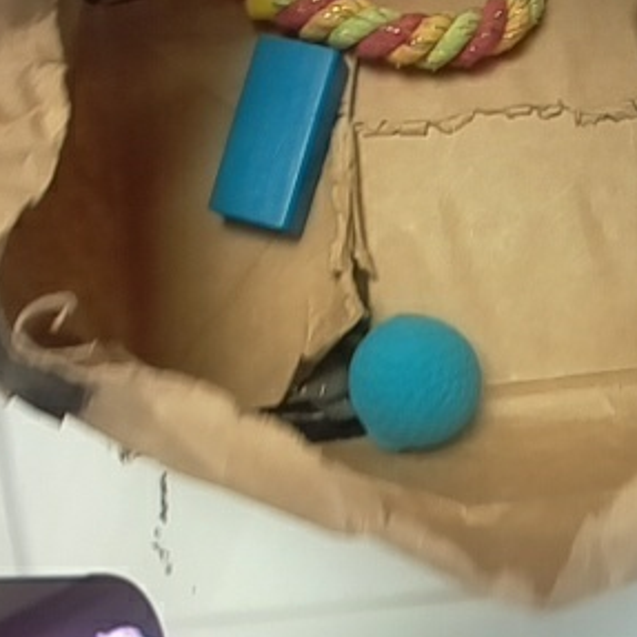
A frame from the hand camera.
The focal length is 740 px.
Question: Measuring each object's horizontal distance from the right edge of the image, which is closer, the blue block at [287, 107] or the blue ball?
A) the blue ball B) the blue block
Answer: A

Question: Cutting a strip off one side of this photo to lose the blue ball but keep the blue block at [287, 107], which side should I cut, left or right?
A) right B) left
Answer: A

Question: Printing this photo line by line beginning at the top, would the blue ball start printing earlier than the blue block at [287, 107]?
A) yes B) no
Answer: B

